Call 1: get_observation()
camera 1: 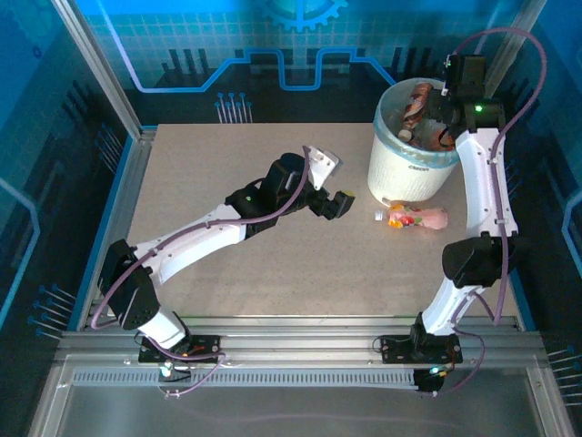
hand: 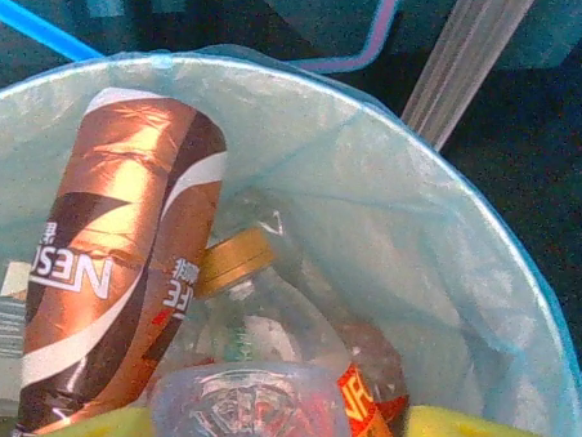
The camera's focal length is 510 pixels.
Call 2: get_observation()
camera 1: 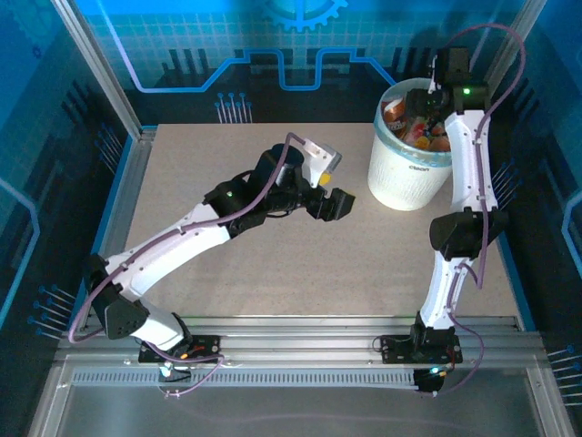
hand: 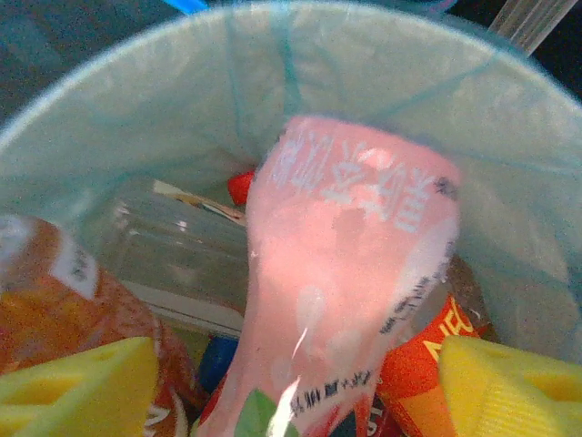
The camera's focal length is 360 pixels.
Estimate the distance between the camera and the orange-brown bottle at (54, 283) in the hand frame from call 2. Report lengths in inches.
3.6 inches

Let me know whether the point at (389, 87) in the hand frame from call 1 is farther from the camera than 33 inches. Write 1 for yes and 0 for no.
0

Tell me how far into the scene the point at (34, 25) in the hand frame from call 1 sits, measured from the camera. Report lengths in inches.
13.6 inches

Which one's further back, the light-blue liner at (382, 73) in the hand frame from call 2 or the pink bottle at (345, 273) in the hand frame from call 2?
the light-blue liner

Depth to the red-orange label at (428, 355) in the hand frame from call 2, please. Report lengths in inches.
5.8 inches

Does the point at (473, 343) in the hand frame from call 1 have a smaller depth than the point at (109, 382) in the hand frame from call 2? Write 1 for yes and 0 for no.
0

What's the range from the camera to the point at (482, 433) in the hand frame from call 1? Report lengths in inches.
3.0 inches

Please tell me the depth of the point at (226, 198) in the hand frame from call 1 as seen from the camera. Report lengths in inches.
10.5 inches

